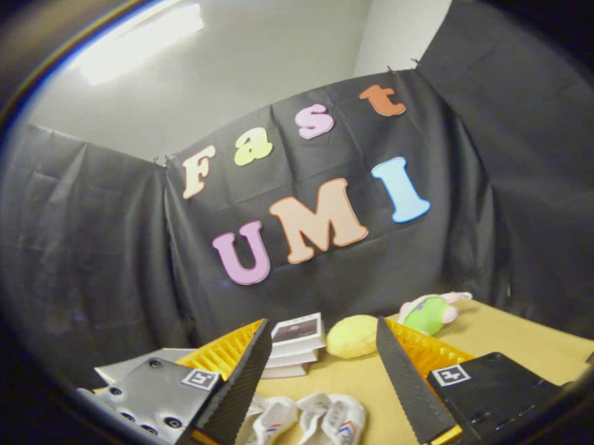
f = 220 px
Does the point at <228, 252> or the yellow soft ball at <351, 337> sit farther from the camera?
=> The point at <228, 252>.
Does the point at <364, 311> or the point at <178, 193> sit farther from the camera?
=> The point at <178, 193>.
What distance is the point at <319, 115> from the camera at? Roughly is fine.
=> 1121 millimetres.
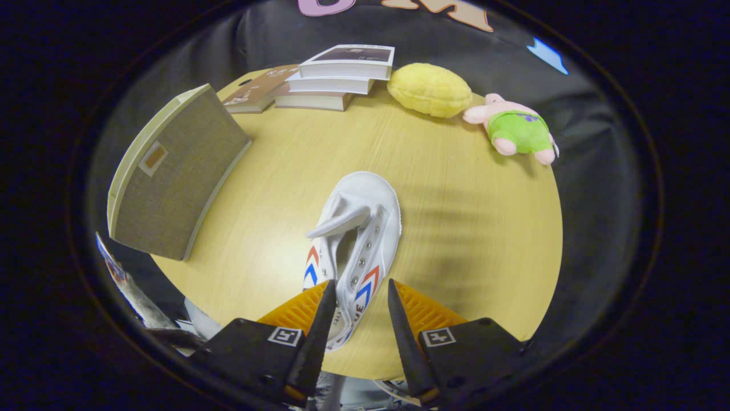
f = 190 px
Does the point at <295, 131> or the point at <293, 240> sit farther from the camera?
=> The point at <295, 131>.
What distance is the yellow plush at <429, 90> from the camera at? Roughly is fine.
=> 242 millimetres.
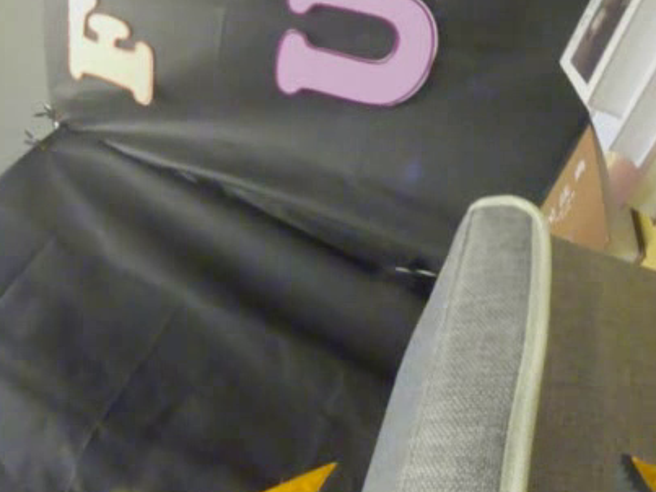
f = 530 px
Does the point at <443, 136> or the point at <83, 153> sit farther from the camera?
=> The point at <83, 153>.
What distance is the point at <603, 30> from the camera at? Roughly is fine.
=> 428 millimetres.
